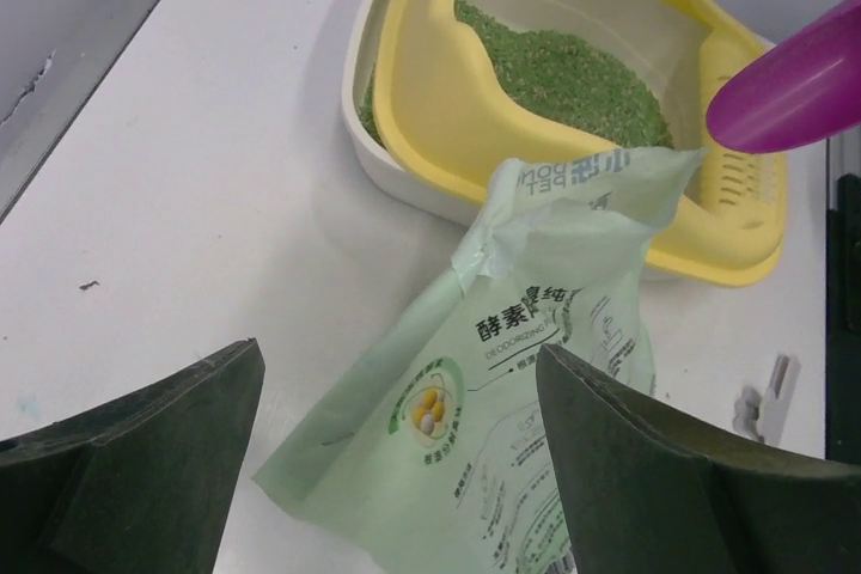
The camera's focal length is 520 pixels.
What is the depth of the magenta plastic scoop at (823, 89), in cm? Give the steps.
Real span ≈ 5.2 cm
Endpoints: (798, 33), (841, 130)
Span in pixels = √((841 − 798)² + (130 − 33)²) = 106 px
Distance = focal length × real span ÷ span in pixels = 520 × 5.2 ÷ 106 = 25.5 cm
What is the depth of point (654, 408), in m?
0.095
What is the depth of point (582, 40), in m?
0.517
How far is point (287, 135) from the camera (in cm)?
43.1
